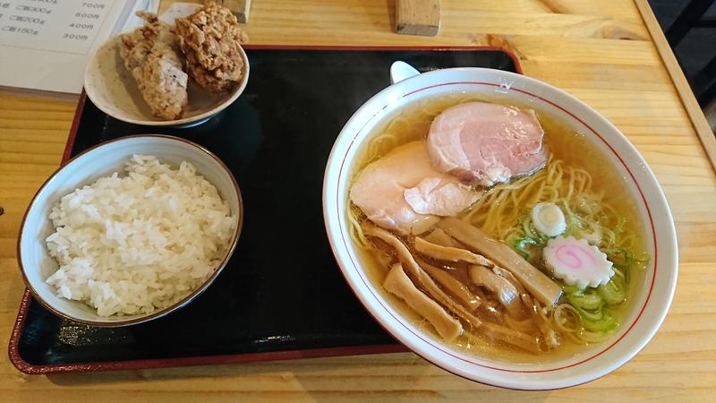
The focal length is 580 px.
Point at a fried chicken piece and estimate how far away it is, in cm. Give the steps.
Location: (156, 66)
Opposite edges: (138, 12), (173, 119)
Span in the image = √((173 − 138)² + (119 − 12)²) = 113 px
Real span ≈ 7.7 cm
Depth = focal length × real span ÷ span in the image = 580 × 7.7 ÷ 113 = 39.5 cm
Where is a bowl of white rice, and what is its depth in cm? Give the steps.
Location: (129, 231)
Opposite edges: (23, 278), (236, 183)
Span in the image = √((236 − 23)² + (278 − 183)²) = 233 px
Real span ≈ 14.0 cm
Depth = focal length × real span ÷ span in the image = 580 × 14.0 ÷ 233 = 34.8 cm
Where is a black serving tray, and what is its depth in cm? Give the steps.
Location: (275, 229)
Opposite edges: (103, 369), (404, 50)
Span in the image = √((404 − 103)² + (369 − 50)²) = 439 px
Real span ≈ 27.7 cm
Depth = focal length × real span ÷ span in the image = 580 × 27.7 ÷ 439 = 36.6 cm
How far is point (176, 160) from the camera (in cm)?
38.2
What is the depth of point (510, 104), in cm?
39.9
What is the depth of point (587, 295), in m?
0.344
